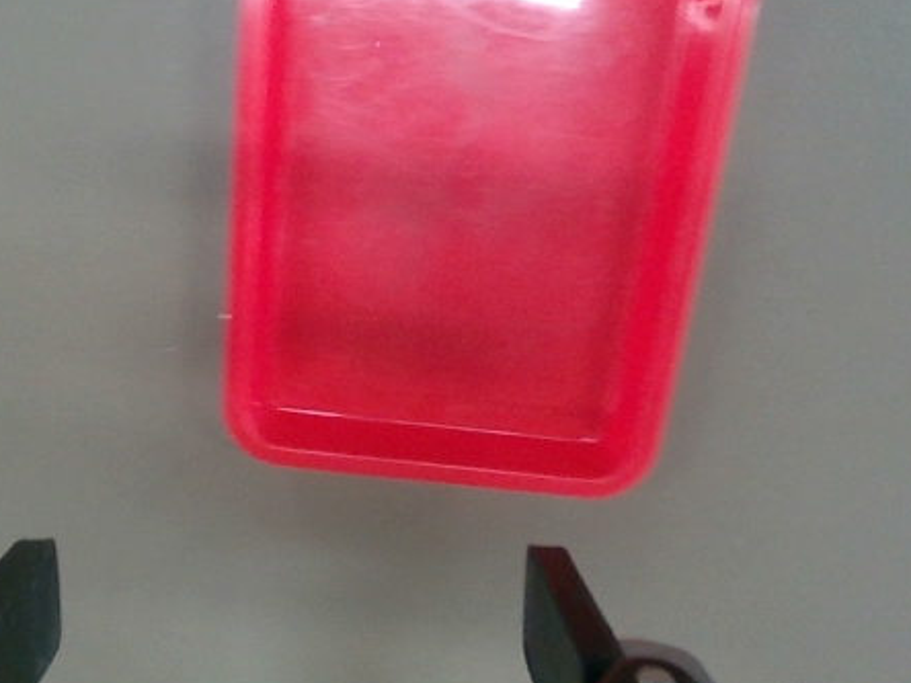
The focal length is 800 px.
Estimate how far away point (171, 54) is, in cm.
45.5
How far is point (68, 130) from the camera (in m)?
0.471
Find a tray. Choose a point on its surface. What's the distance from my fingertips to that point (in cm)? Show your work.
Where the fingertips would meet: pixel (299, 563), depth ≈ 16.4 cm
Tray: pixel (491, 85), depth ≈ 44.8 cm
Forward = object depth - fingertip depth = 44.8 - 16.4 = 28.4 cm
Right of the fingertips ≈ 8.9 cm
Down from the fingertips ≈ -16.6 cm
Total distance = √(forward² + right² + down²) = √(28.4² + 8.9² + (-16.6)²) = 34.1 cm
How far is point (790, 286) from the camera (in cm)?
47.2
